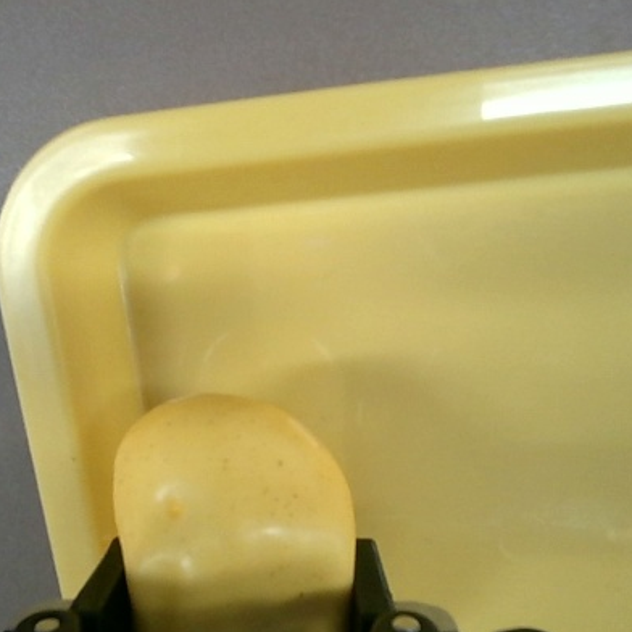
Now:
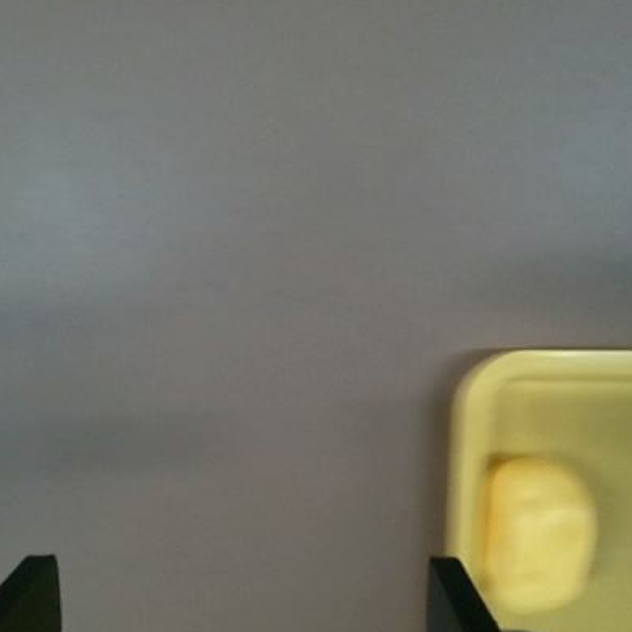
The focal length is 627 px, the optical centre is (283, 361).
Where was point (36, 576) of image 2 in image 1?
on the gripper
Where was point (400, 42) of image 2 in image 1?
out of view
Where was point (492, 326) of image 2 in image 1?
[82, 118]
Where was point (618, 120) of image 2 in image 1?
out of view
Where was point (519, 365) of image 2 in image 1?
[101, 176]
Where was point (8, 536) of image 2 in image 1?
out of view
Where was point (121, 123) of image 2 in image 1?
out of view
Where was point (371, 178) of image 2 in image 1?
out of view
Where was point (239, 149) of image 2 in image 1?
out of view
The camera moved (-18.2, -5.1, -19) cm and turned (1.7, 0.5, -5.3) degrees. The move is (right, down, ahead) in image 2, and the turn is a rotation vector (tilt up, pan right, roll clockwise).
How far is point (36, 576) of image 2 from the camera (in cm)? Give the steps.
Same point in image 1: it moves with the camera, so can't triangulate
Estimated depth ≈ 13.7 cm
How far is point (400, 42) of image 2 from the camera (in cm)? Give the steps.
Same point in image 1: out of view, so can't triangulate
Estimated depth ≈ 35.5 cm
